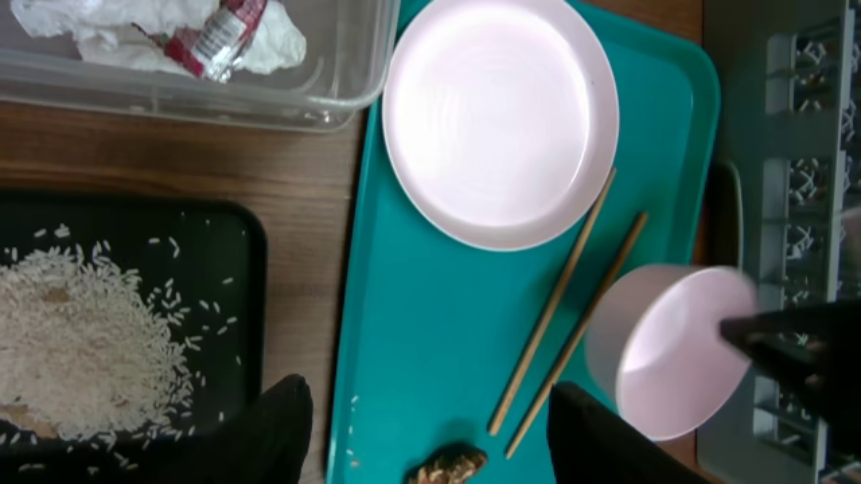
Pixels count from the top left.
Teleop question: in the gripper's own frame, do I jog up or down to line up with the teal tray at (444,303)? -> To aim directly at the teal tray at (444,303), the end effector must shift, in its own frame, down.
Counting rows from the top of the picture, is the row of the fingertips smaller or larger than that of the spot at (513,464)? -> The row number is smaller for the fingertips.
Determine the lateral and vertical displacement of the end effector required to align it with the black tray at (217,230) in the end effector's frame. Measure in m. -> Move the gripper 0.133 metres left and 0.040 metres down.
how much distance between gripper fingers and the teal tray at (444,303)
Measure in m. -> 0.235 metres from the fingertips.
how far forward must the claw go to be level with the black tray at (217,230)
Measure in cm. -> 17.5 centimetres ahead.
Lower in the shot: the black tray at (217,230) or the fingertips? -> The fingertips are lower in the shot.
